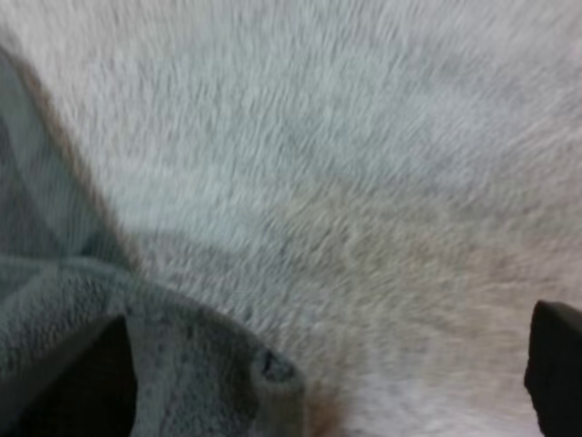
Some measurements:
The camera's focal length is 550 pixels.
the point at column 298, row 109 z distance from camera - 168 millimetres
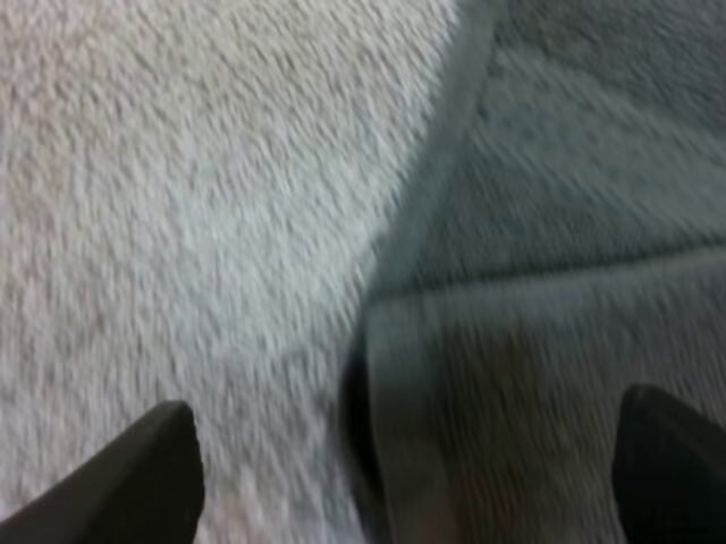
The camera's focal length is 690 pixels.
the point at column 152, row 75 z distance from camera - 147 millimetres
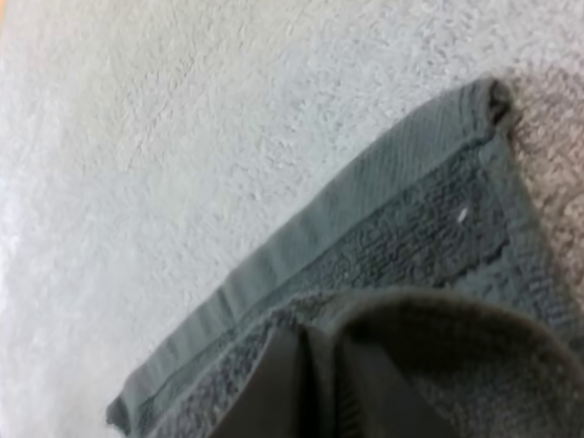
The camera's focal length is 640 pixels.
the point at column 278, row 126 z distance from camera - 217 millimetres
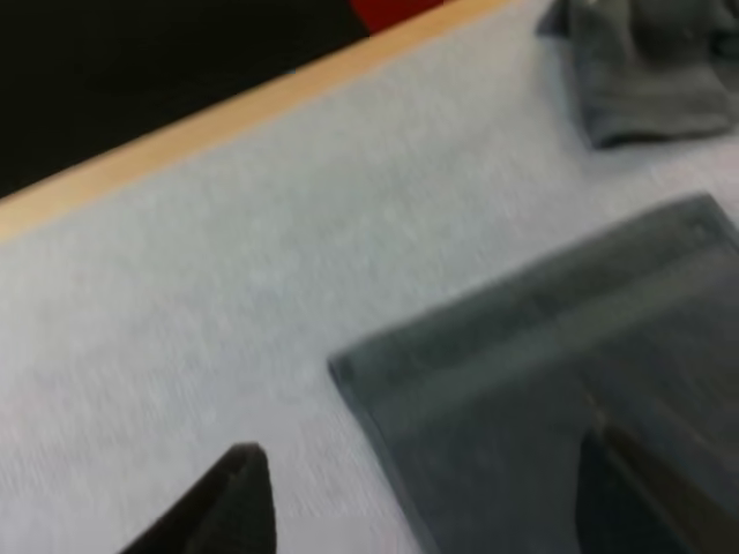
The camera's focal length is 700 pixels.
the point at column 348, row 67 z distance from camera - 526 millimetres
